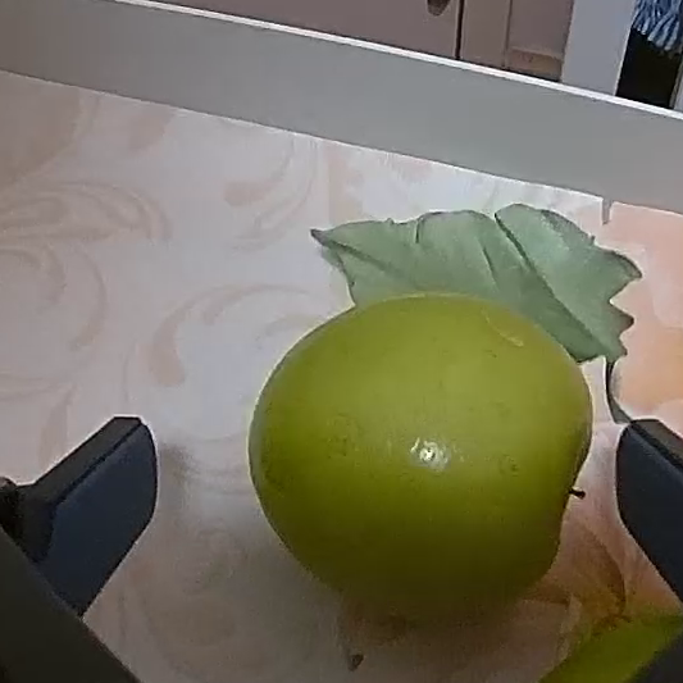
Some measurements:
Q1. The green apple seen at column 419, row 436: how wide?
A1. Roughly 51mm.

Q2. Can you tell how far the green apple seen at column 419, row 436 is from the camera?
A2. Roughly 134mm from the viewpoint.

